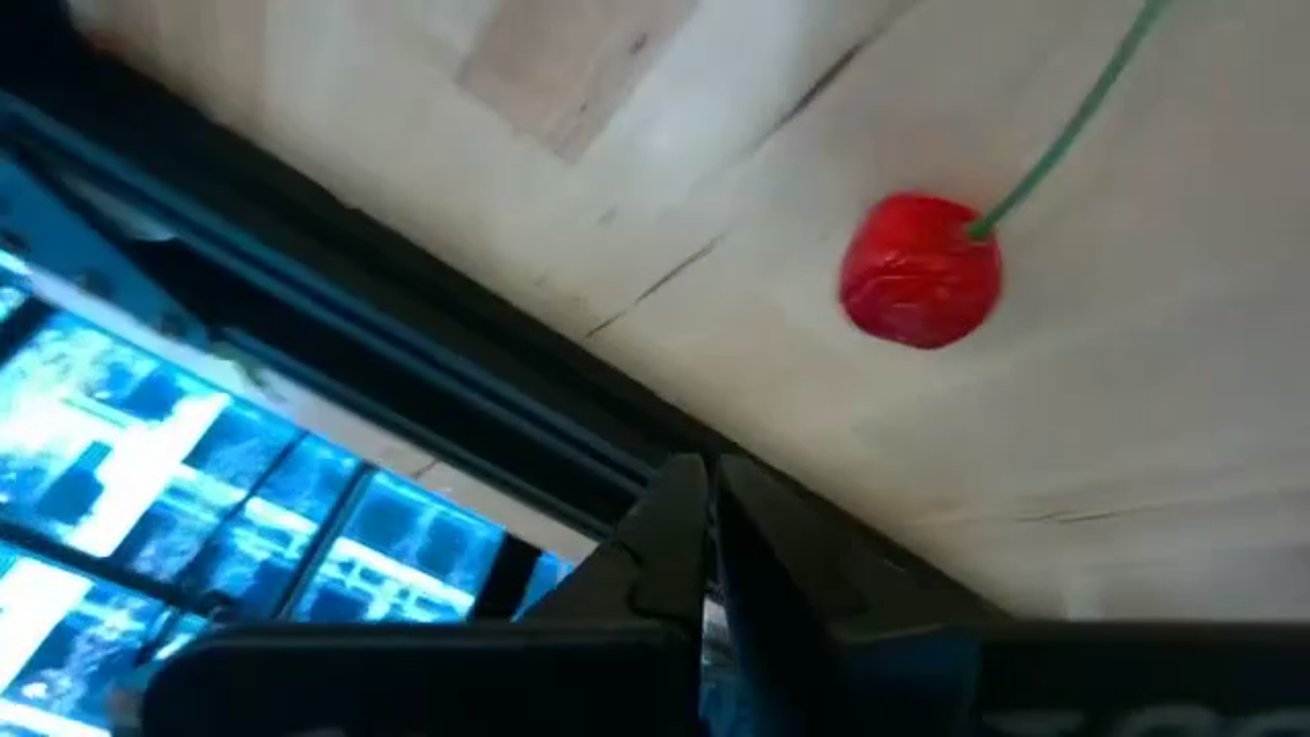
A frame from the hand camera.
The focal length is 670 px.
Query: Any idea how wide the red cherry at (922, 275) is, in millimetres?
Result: 22 mm or so.
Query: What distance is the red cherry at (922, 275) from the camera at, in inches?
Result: I'd estimate 3.7 in.
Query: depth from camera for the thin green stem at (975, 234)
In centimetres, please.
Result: That's 9.5 cm.
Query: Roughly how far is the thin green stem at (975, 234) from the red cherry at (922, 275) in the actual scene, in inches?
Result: Best guess: 0.4 in.
